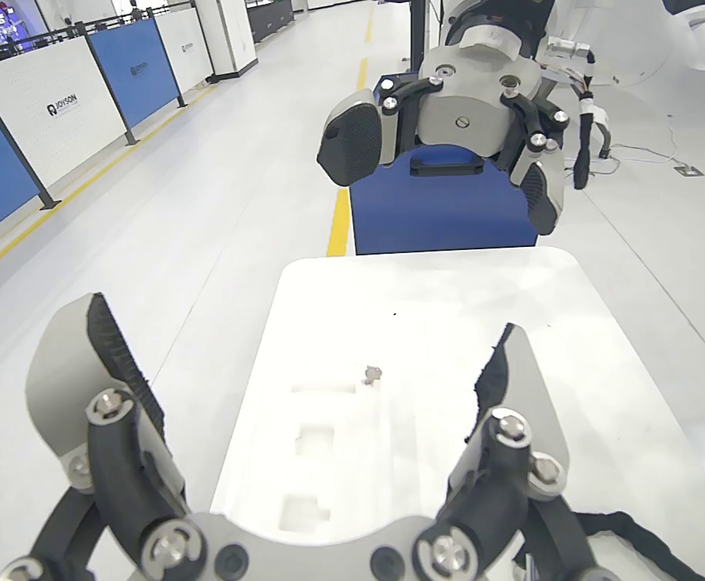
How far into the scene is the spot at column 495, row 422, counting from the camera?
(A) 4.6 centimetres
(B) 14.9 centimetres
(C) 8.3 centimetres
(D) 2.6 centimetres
C
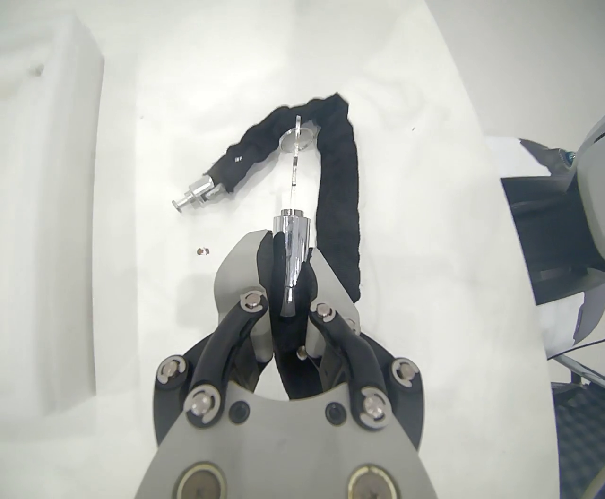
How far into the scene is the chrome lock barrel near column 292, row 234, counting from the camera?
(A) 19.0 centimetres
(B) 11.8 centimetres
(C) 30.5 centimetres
B
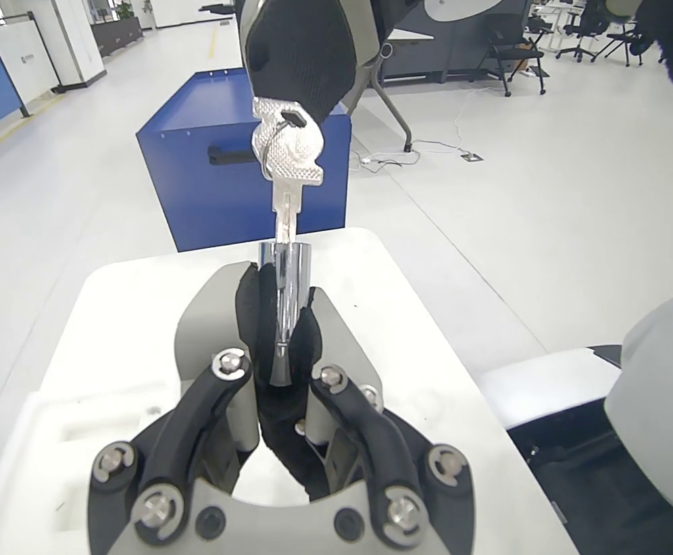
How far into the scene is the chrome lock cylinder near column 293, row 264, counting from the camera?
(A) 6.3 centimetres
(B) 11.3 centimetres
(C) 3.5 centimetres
B
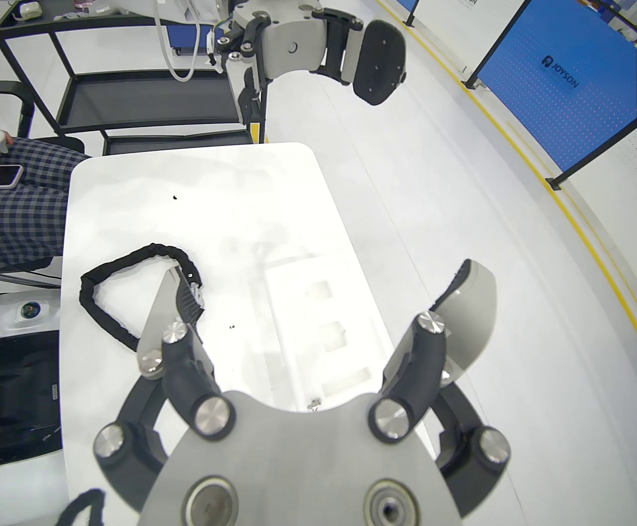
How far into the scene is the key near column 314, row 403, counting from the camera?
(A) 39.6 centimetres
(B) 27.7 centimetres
A
